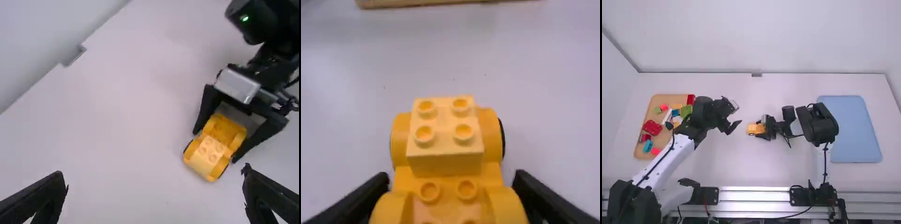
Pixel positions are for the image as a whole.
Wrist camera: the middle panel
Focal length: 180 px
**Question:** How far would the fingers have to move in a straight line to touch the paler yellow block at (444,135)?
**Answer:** Roughly 3.1 cm.

